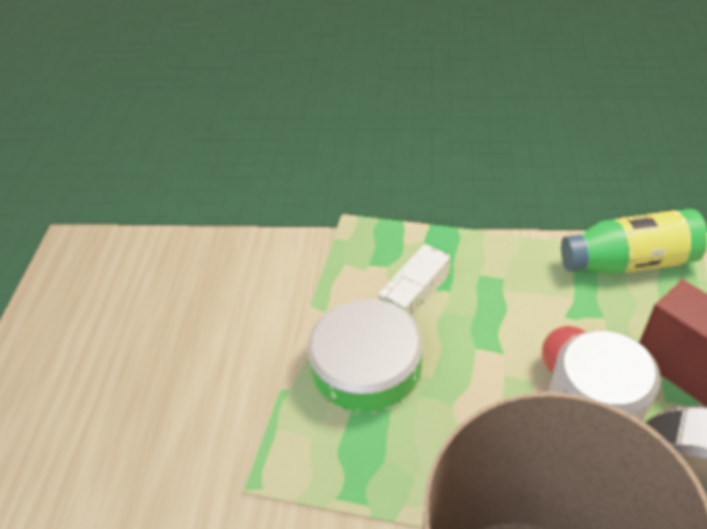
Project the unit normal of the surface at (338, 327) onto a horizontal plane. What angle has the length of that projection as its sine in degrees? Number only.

0

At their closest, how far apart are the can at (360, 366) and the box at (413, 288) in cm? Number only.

0.8

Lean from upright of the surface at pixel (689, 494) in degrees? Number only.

1

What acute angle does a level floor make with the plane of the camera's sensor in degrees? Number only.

44

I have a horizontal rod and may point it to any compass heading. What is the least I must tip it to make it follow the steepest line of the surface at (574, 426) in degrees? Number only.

90

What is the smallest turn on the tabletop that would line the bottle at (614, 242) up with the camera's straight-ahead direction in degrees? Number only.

86

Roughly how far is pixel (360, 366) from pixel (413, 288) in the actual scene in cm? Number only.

9.3

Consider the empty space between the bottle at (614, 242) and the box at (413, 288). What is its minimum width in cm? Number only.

9.5

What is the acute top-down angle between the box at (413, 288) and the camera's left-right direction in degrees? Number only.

53

